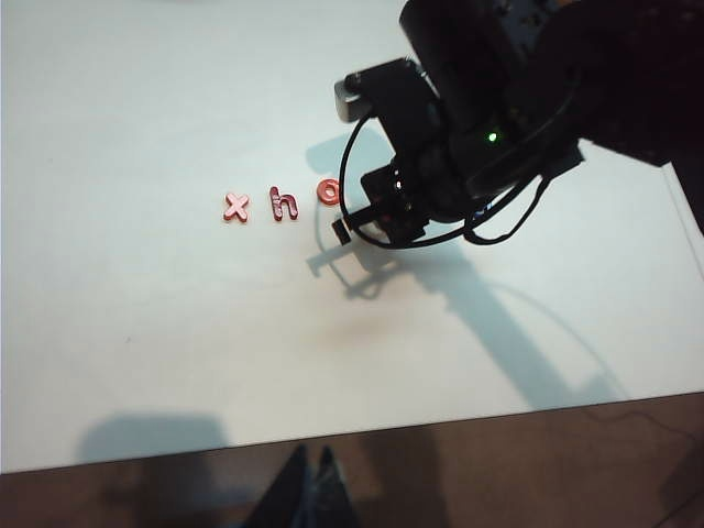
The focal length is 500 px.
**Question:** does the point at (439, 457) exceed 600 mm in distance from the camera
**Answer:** Yep

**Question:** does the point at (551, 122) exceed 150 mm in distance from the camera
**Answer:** Yep

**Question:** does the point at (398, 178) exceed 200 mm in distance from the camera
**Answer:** Yep

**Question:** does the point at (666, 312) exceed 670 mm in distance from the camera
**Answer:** Nope

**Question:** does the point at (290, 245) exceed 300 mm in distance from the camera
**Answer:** Yep

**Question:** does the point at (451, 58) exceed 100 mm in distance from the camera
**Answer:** Yep

